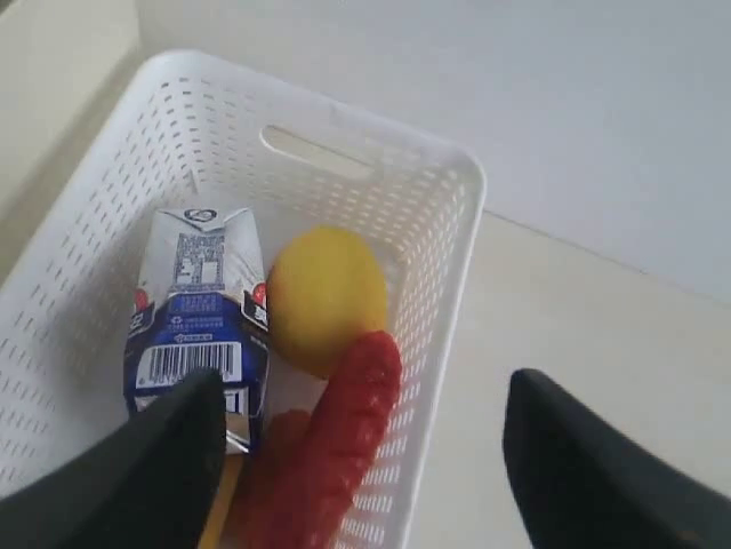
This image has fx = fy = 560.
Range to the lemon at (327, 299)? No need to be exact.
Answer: 24 cm from the camera.
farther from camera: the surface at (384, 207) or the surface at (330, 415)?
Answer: Looks like the surface at (384, 207).
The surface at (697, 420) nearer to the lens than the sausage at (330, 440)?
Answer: No
